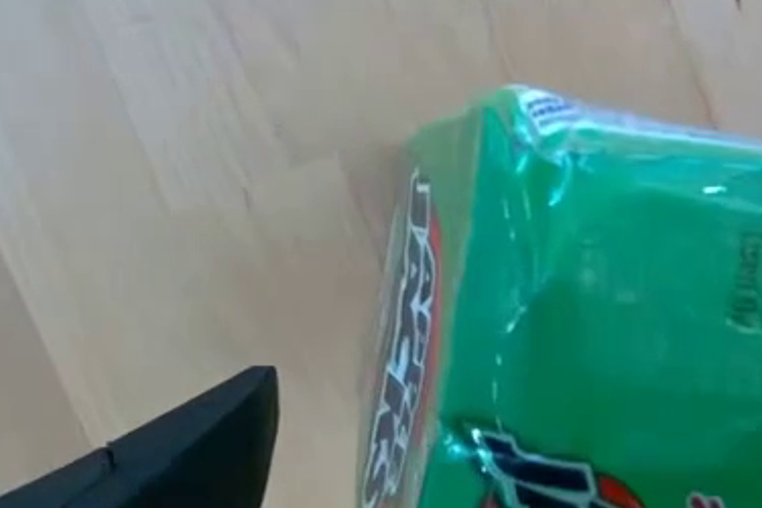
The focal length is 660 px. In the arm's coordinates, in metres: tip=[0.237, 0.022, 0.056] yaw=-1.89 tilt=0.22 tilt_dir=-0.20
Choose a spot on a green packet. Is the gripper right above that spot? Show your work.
Green packet: at (663, 277)
Spot straight below the gripper: (465, 397)
Error right in the picture ≈ 0.014 m
Error up in the picture ≈ 0.026 m
Picture right, in the arm's axes = (cos(yaw), sin(yaw)) = (cos(-1.89), sin(-1.89)) = (-0.314, -0.949)
Picture up, in the arm's axes = (-sin(yaw), cos(yaw)) = (0.949, -0.314)
Move = error right × picture right + error up × picture up = 0.014 × (-0.314, -0.949) + 0.026 × (0.949, -0.314) = (0.020, -0.021) m
Goal = tip + move = (0.237, 0.022) + (0.020, -0.021) = (0.257, 0.001) m
Distance to move = √(0.020² + (-0.021)²) = 0.029 m
Lined up (within 0.02 m)? 0.029 ≥ 0.02, so no
